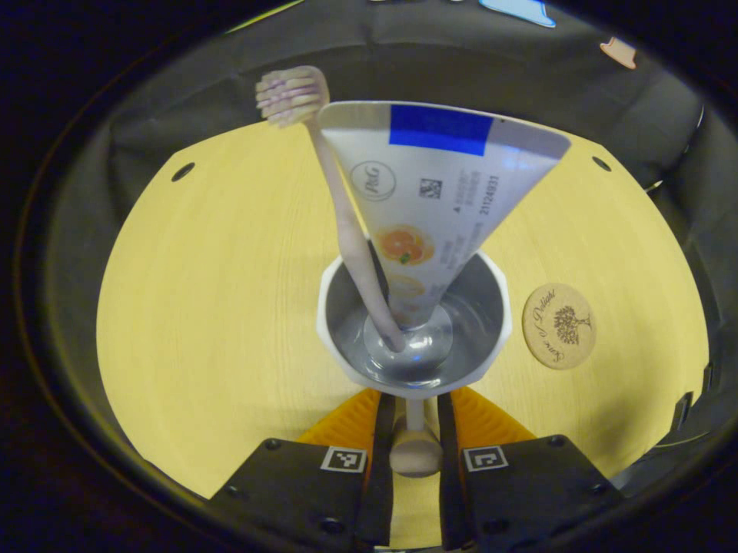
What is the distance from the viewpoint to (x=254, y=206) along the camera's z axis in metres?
0.289

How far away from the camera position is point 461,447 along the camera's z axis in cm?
6.8

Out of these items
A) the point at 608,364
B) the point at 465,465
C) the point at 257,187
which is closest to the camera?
the point at 465,465

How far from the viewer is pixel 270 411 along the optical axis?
188 millimetres

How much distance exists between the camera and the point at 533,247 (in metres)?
0.240

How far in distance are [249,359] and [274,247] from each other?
13.6cm

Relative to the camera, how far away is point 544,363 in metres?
0.183

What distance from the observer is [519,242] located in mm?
244

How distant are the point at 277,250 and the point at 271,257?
12mm

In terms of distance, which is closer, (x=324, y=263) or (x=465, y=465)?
(x=465, y=465)

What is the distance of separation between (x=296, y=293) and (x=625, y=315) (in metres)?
0.411

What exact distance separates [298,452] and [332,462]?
0.048ft

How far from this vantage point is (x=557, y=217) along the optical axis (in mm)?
257

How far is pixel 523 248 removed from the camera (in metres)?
0.240

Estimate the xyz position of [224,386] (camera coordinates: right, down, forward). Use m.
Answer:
(-0.157, 0.124, 0.199)

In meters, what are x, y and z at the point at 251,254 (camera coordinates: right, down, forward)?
(-0.135, -0.028, 0.258)

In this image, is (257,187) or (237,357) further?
(257,187)

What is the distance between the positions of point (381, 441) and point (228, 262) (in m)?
0.261

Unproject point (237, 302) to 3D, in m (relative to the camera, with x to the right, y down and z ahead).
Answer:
(-0.141, 0.029, 0.235)

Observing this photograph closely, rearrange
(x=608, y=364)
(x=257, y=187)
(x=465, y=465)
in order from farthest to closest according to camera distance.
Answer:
(x=257, y=187) > (x=608, y=364) > (x=465, y=465)

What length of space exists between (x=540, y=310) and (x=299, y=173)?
0.359 meters

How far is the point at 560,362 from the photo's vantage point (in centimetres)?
18.0

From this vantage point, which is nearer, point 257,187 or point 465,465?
point 465,465
